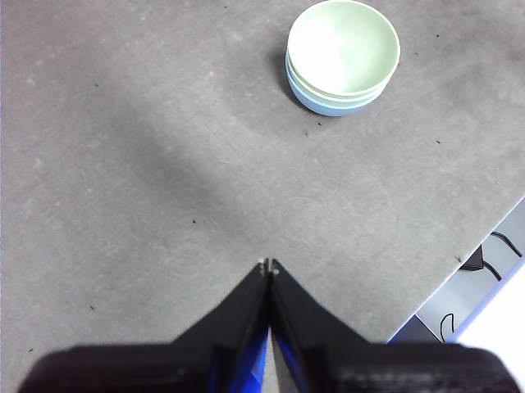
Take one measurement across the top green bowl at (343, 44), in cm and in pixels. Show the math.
True size ≈ 14.0 cm
Edges: (288, 48), (399, 48)
Size in pixels = 399 - 288 = 111 px
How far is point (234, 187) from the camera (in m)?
0.48
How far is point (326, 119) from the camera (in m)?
0.53
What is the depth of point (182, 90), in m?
0.53
